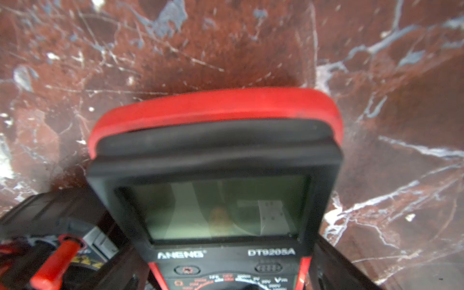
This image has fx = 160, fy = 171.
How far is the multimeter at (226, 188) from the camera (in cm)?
5.2
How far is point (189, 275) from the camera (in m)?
0.08
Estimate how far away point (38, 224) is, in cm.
7.8
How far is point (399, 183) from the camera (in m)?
0.10
